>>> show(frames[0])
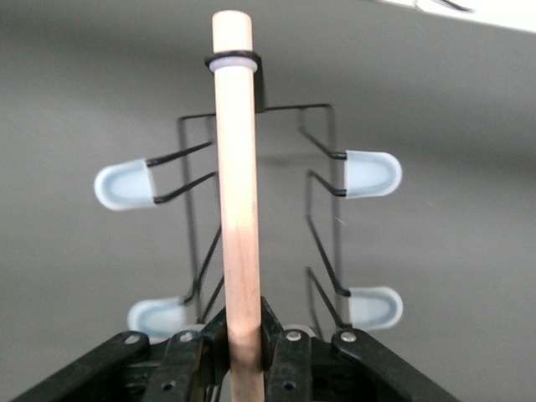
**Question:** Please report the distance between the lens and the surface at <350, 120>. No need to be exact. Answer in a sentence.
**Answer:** From the lens, the surface at <350, 120> is about 44 centimeters away.

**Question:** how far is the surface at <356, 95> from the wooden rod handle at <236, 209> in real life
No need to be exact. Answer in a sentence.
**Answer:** From the wooden rod handle at <236, 209> to the surface at <356, 95> it is 36 centimeters.

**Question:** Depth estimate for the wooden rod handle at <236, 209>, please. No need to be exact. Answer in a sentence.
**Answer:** The distance from the camera to the wooden rod handle at <236, 209> is 13 centimeters.

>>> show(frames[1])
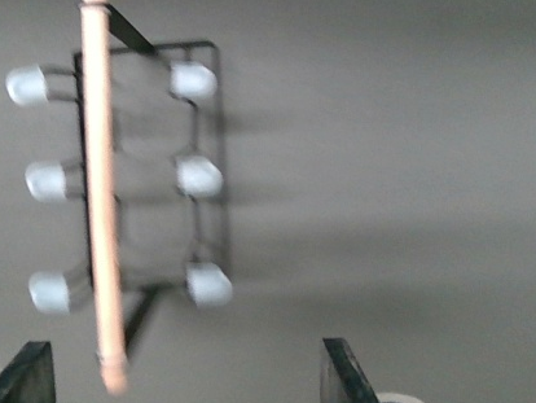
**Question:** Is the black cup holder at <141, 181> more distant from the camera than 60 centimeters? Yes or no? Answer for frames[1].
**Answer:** no

